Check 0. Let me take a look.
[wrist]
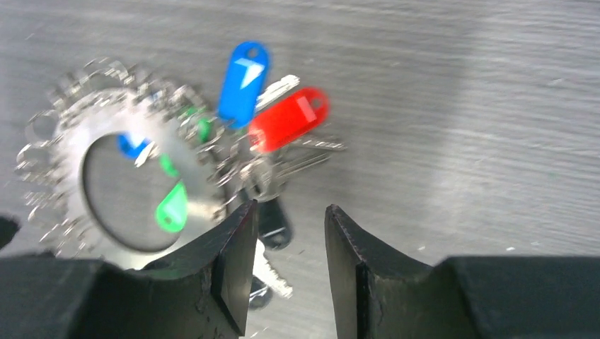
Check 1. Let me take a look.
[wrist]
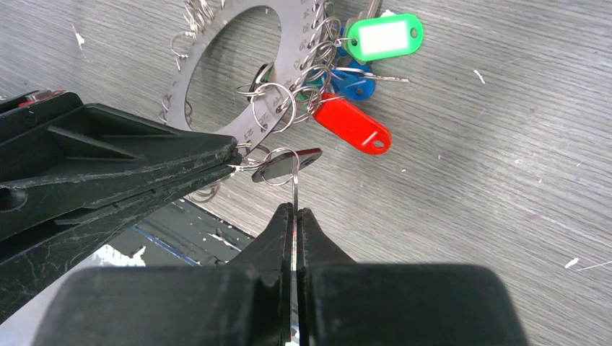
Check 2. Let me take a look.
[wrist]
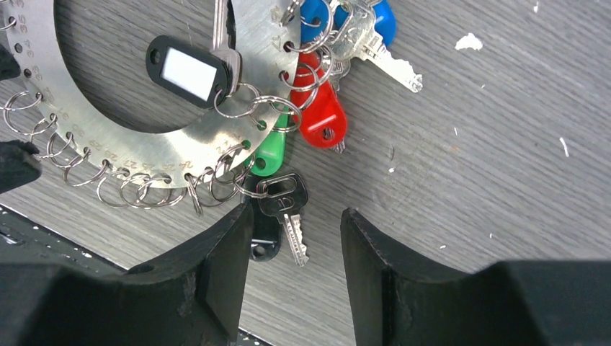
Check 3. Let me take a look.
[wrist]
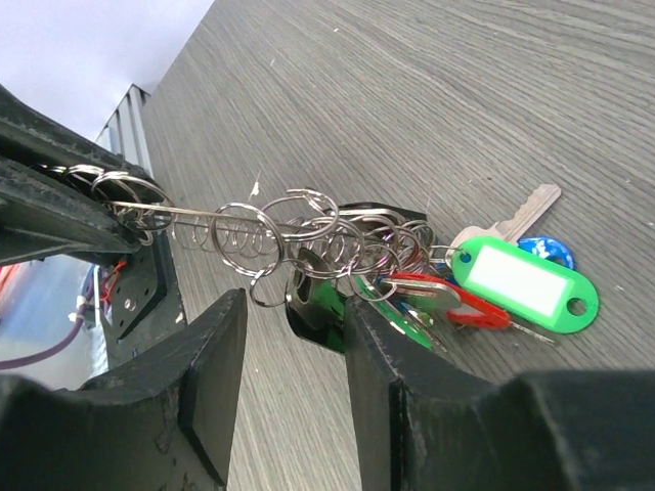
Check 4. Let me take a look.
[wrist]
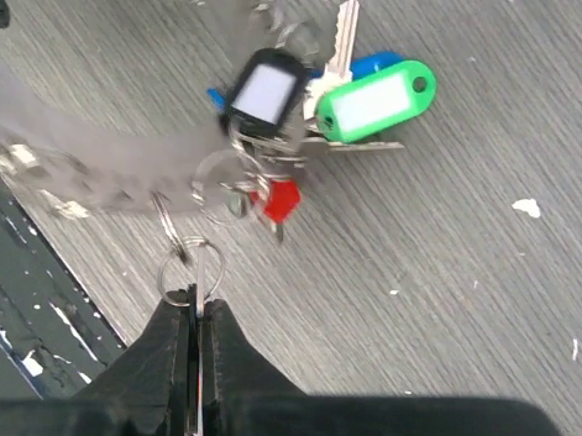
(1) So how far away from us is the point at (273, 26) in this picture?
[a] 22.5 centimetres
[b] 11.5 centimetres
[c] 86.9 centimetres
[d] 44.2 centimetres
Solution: a
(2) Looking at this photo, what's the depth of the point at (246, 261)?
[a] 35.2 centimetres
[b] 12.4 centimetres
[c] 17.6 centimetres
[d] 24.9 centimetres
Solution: d
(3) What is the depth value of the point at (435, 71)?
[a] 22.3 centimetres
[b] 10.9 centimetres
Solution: a
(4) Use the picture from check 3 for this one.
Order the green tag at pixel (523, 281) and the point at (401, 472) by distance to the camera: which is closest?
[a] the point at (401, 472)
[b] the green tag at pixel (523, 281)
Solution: a
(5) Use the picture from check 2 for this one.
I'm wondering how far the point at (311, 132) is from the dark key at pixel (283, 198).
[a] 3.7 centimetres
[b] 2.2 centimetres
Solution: a
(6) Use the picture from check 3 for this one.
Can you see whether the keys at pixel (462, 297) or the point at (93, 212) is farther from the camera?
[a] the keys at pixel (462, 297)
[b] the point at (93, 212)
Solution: a
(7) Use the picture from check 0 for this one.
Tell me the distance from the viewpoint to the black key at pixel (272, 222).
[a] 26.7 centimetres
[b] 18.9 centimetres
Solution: b
